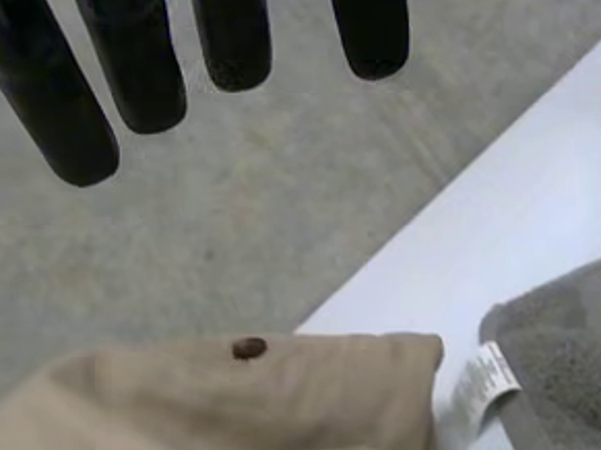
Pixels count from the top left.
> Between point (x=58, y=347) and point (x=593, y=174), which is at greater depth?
Looks like point (x=58, y=347).
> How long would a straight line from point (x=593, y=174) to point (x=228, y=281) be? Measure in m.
~0.313 m
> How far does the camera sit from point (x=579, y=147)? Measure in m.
About 0.615 m.
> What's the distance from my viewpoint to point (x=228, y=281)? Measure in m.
Looks like 0.701 m.
